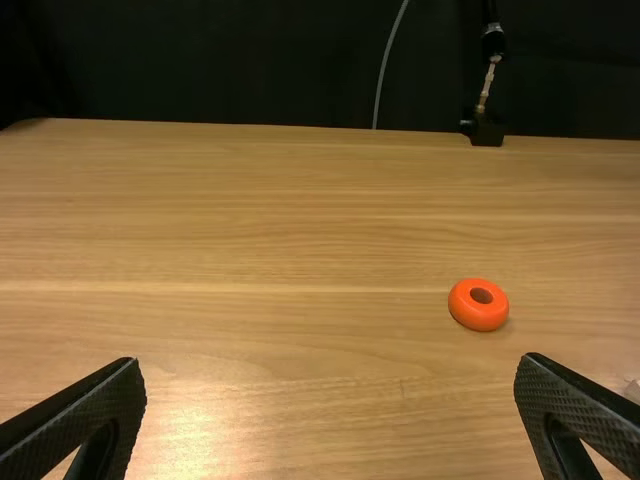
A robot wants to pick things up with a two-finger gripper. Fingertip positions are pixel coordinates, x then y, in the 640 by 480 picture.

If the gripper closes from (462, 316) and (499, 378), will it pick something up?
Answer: No

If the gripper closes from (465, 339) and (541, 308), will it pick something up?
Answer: No

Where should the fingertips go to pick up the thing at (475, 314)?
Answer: [[434, 293], [519, 329]]

